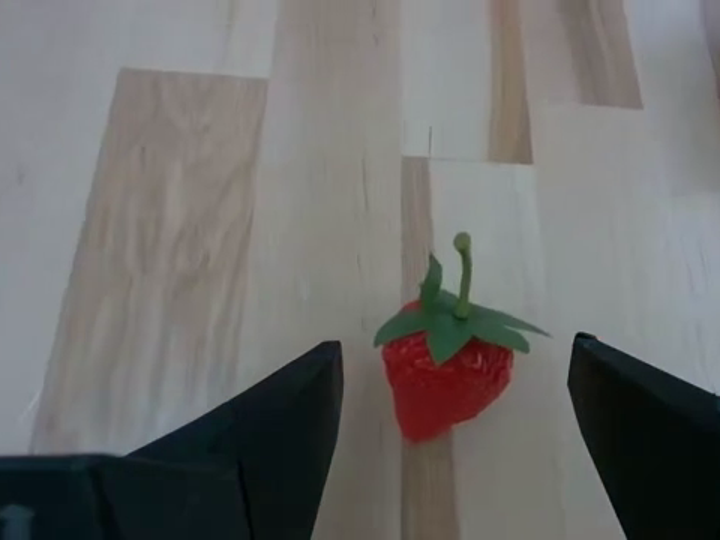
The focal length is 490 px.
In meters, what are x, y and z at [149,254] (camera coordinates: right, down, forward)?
(-0.059, -0.004, 0.143)

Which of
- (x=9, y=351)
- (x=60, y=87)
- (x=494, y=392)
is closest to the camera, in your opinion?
(x=494, y=392)

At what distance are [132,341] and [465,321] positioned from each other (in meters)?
0.09

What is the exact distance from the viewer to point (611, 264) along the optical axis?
0.15 meters

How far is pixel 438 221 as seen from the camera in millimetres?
150

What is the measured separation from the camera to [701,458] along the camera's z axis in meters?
0.06

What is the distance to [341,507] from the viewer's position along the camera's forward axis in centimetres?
12.2

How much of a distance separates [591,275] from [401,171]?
0.07m

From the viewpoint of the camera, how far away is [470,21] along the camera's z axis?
177 mm

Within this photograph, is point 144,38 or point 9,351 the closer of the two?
point 9,351

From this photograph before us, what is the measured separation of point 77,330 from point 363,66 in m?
0.12

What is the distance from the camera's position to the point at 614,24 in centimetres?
17.9

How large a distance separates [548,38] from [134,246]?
159mm

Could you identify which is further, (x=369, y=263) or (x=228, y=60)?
(x=228, y=60)

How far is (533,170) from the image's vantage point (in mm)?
157

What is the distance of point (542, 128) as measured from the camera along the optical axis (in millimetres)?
162

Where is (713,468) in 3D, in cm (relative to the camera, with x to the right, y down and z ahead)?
(4.5, 2.5, 5.7)

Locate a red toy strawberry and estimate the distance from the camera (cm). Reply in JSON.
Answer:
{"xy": [440, 374], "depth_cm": 10.5}
